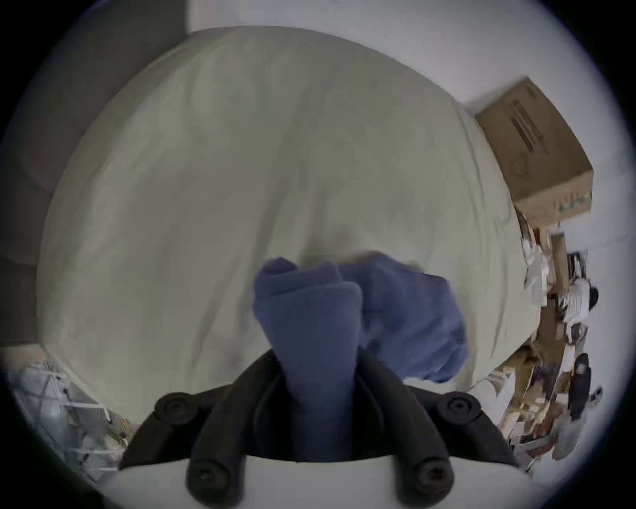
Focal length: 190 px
Not the pixel distance, the real one: how far is the spot at x=217, y=131 from the spot at x=157, y=228? Use meters. Return JSON.
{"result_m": 0.167}
So how far away from us is the spot at x=217, y=131 in this picture? Use meters. Return JSON.
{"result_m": 0.218}
Length of the straight line joining the spot at x=187, y=345 and the spot at x=210, y=299? Use meters. Return JSON.
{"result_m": 0.066}
depth from camera for the spot at x=168, y=172
Use meters. Return JSON.
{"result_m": 0.191}
which of the spot at x=408, y=259 and the spot at x=187, y=345 does the camera see from farther away
Return JSON.
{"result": "spot at x=408, y=259"}
Give me the range from the camera to the spot at x=157, y=228. Use meters. Return JSON.
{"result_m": 0.179}
how far is it the spot at x=339, y=244 to the spot at x=408, y=259
Use meters. Return JSON.
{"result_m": 0.111}
